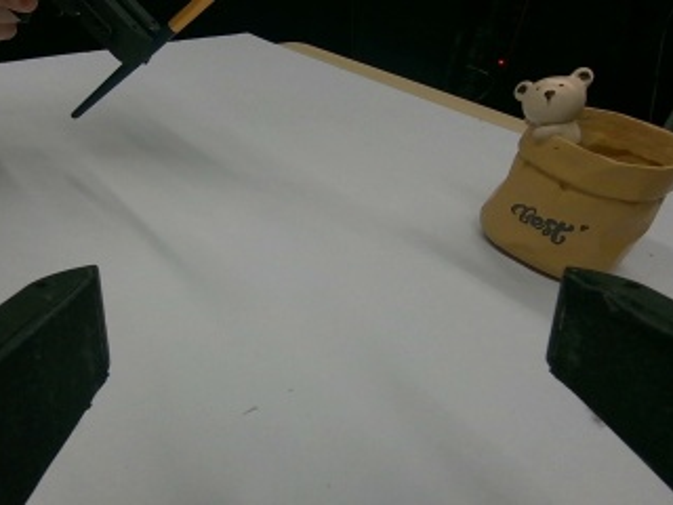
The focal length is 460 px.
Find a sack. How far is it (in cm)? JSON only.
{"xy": [570, 209], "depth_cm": 23.5}
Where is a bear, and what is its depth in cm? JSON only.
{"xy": [552, 97], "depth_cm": 22.4}
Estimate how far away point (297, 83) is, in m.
0.525
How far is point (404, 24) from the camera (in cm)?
153.9
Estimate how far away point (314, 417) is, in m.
0.182
